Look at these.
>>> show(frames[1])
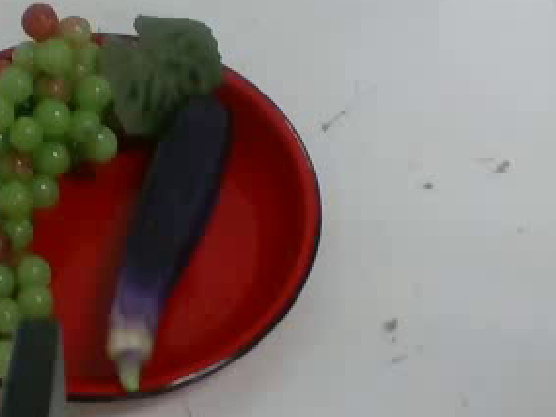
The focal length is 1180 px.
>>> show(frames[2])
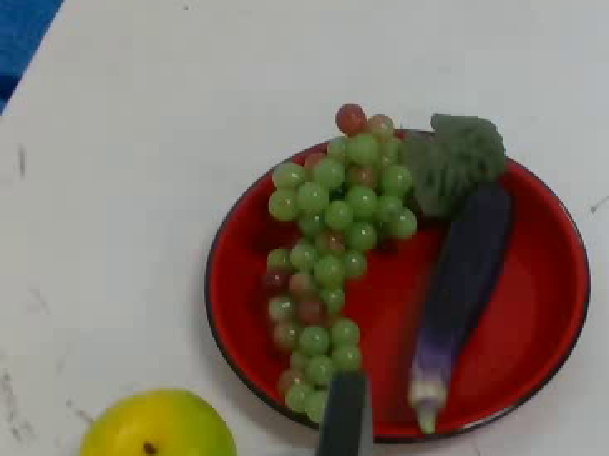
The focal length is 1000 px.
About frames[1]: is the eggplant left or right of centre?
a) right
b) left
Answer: b)
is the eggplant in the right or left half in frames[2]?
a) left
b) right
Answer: b)
